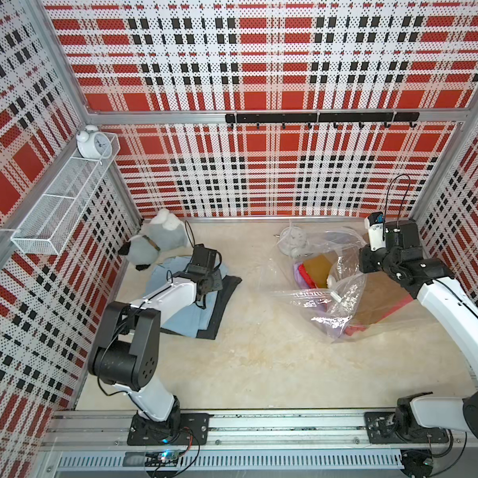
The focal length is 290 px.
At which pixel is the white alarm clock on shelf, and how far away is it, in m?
(92, 143), 0.811 m
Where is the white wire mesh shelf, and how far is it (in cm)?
(47, 229), 69.8 cm
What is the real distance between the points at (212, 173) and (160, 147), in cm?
20.2
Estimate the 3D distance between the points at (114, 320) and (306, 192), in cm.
91.0
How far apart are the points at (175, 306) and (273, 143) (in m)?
0.676
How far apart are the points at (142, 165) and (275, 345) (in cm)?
79.2
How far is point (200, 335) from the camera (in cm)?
88.1
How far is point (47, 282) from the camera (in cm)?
76.4
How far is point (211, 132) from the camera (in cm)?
97.9
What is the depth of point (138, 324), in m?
0.478
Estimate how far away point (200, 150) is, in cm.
103.7
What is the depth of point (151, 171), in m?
1.099
